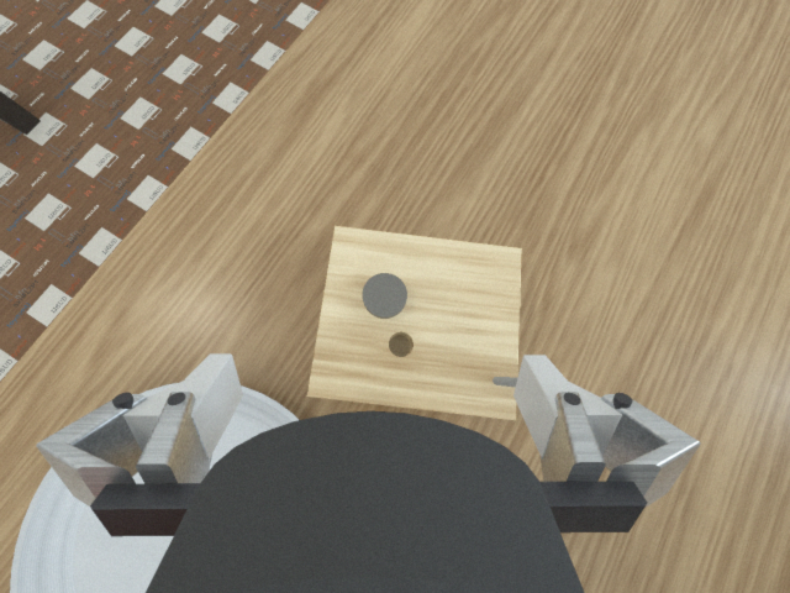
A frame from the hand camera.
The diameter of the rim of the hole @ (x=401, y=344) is 0.6 inches.
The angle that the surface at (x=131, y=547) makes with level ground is 0°.
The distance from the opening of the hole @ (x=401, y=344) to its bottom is 0.7 inches.
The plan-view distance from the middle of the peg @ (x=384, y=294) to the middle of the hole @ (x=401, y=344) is 1.2 inches.
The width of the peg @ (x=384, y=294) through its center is 1.0 inches.
